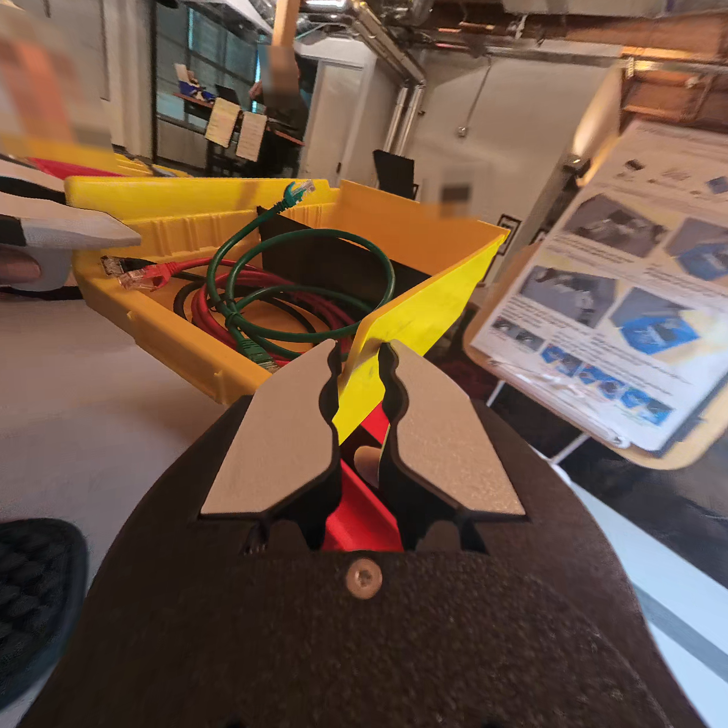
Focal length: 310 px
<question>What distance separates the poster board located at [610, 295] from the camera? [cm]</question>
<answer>45.3 centimetres</answer>
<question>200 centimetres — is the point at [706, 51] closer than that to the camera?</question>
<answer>No</answer>
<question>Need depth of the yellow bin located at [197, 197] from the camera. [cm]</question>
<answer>23.8 centimetres</answer>
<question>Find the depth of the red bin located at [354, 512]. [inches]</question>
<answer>14.1 inches</answer>
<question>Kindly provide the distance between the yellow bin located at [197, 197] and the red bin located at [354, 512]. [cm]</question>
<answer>34.8 centimetres</answer>
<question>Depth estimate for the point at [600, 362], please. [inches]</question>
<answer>17.6 inches</answer>
